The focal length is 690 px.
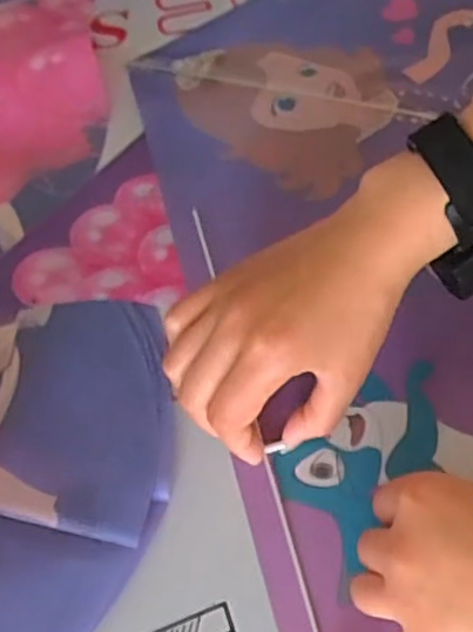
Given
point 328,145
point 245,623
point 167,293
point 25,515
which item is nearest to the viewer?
point 245,623

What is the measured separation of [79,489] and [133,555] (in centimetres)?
4.4

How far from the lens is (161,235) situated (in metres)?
0.461

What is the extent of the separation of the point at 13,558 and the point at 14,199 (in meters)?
0.239

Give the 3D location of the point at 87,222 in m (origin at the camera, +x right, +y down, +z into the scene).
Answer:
(-0.091, -0.059, 0.475)

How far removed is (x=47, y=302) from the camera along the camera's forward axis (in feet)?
1.439

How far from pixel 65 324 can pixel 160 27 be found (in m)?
0.298

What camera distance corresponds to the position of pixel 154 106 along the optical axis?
1.733 ft

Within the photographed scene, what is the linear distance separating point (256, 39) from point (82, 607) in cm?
43.3

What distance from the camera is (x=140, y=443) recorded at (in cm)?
37.1

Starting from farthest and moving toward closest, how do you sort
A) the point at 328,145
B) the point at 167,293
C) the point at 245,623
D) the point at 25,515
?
the point at 328,145 → the point at 167,293 → the point at 25,515 → the point at 245,623

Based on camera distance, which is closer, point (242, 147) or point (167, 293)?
point (167, 293)

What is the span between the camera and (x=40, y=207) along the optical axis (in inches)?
19.17

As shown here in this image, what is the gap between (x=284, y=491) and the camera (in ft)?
1.167

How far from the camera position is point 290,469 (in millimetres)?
361

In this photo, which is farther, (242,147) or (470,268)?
(242,147)

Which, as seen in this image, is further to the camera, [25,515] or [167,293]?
[167,293]

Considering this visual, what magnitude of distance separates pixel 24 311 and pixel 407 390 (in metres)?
0.228

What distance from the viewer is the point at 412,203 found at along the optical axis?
305 mm

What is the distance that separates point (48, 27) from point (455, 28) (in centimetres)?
32.8

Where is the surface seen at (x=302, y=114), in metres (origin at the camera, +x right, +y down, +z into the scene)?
(0.051, -0.146, 0.510)

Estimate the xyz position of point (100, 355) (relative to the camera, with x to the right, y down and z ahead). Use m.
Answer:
(-0.072, 0.023, 0.408)

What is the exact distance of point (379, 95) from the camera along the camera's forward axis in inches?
20.18
